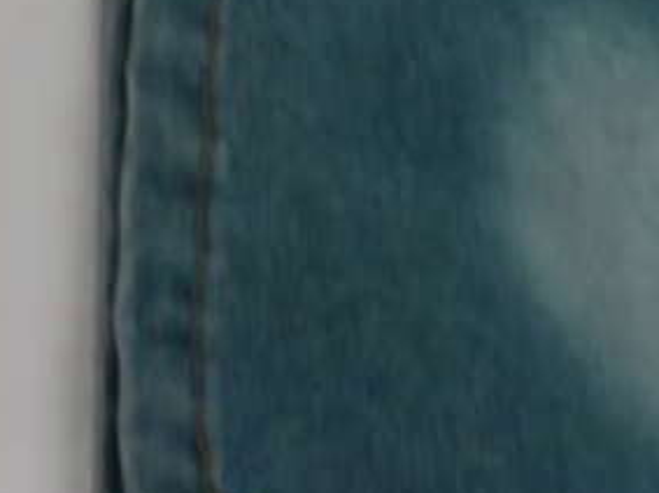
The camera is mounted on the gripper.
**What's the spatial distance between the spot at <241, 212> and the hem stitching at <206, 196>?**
0.007 m

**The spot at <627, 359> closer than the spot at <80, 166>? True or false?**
false

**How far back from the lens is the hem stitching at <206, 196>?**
0.240 m

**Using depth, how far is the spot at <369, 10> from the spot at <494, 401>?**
0.079 m

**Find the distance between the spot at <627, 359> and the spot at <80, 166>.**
0.114 m

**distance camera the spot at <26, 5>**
0.240 m

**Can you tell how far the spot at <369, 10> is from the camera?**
0.274 m

